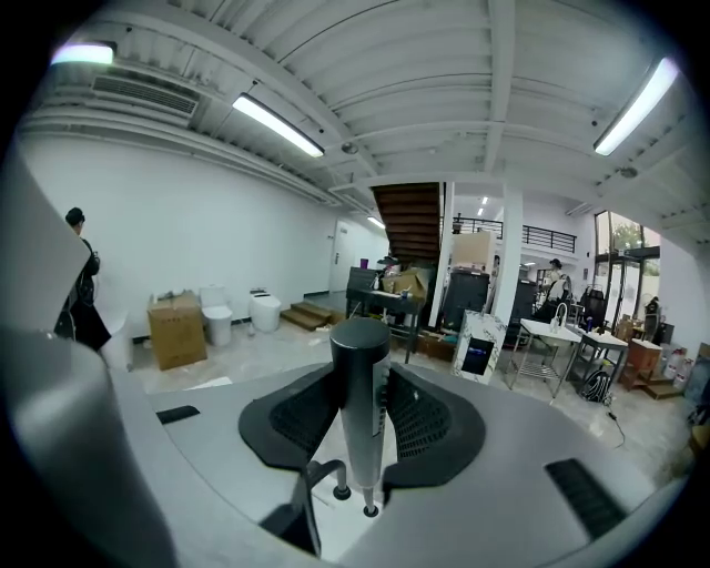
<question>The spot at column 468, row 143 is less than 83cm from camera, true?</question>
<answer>no</answer>
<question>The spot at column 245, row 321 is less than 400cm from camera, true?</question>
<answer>yes</answer>
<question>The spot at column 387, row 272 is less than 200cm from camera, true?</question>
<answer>no</answer>
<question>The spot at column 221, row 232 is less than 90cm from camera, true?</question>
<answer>no</answer>
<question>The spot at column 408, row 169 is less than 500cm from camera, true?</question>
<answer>yes</answer>
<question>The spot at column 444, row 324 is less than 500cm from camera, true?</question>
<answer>yes</answer>
